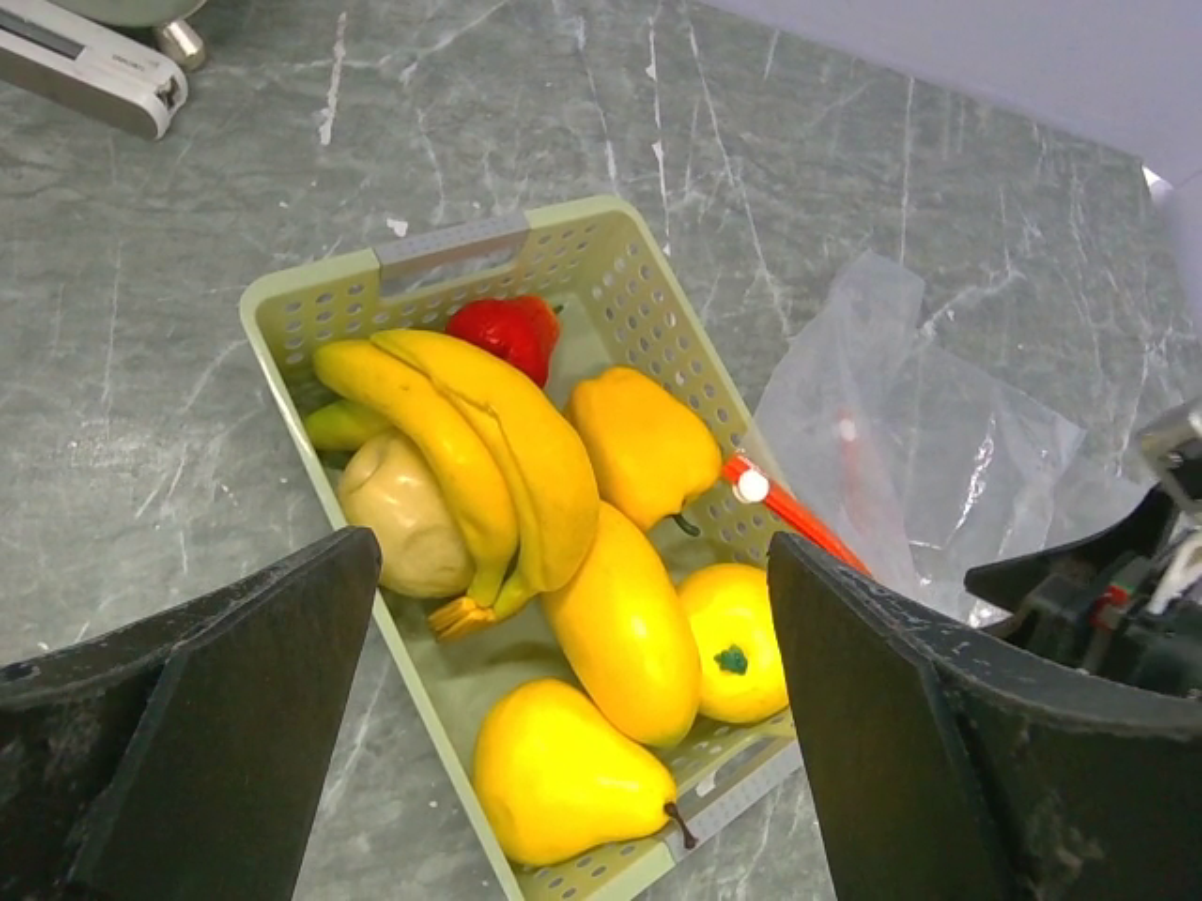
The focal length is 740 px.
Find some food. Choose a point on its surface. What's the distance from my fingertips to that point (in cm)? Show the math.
Where the fingertips would meet: pixel (605, 548), depth ≈ 14.9 cm
Food: pixel (724, 595), depth ≈ 35.7 cm
Forward = object depth - fingertip depth = 35.7 - 14.9 = 20.8 cm
Right of the fingertips ≈ 5.9 cm
Down from the fingertips ≈ 4.9 cm
Straight-line distance = sqrt(forward^2 + right^2 + down^2) = sqrt(20.8^2 + 5.9^2 + 4.9^2) = 22.2 cm
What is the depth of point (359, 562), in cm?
13.5
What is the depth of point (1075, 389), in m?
0.629
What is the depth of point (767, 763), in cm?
32.6
